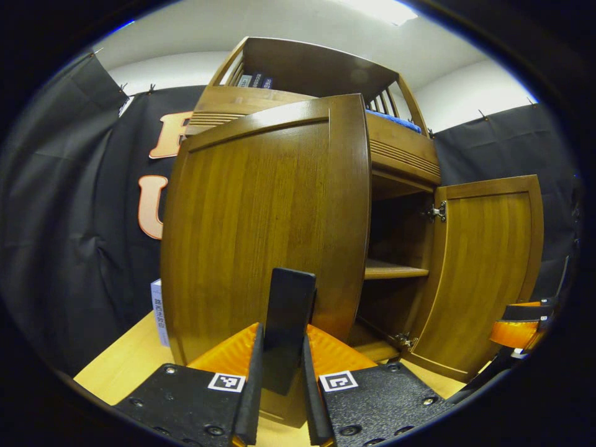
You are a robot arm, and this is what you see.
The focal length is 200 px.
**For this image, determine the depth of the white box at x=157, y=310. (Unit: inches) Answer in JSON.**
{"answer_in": 16.6}

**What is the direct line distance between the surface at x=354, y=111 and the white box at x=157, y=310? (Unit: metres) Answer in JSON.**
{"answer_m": 0.672}

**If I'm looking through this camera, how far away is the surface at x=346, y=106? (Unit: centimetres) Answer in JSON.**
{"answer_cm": 15.3}

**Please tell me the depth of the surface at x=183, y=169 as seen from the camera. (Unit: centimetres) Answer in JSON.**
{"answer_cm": 24.6}

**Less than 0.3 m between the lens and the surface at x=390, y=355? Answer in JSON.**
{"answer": false}

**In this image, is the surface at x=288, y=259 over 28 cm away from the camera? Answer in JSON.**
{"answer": false}

